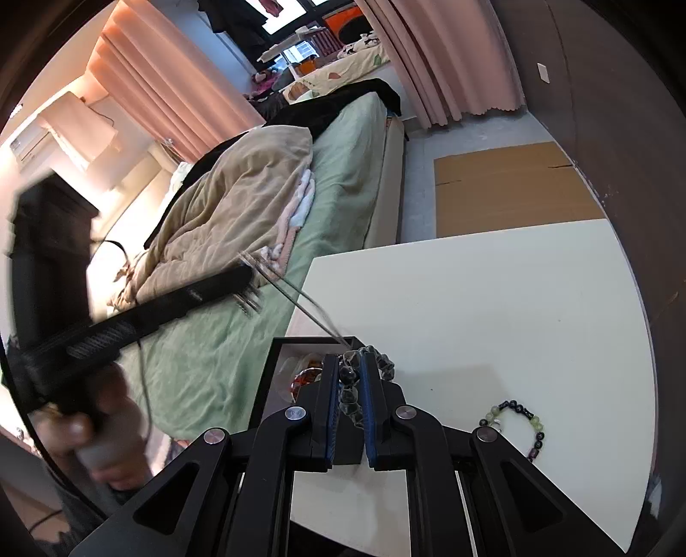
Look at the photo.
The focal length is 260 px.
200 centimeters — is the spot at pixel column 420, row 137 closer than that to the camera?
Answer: yes
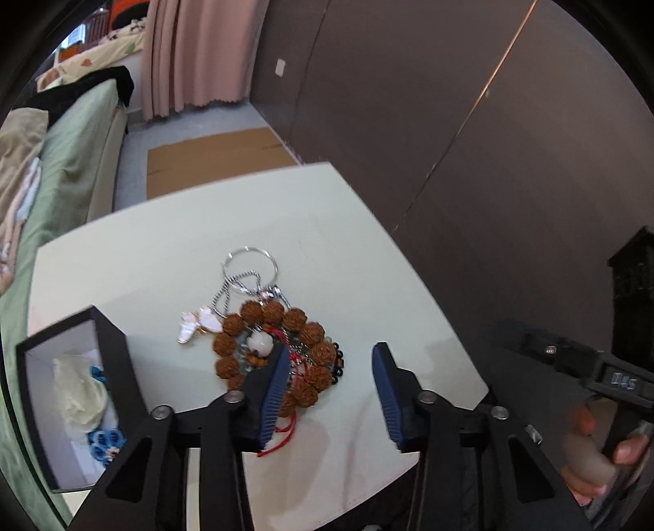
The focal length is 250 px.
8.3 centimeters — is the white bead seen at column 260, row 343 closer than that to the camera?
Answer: no
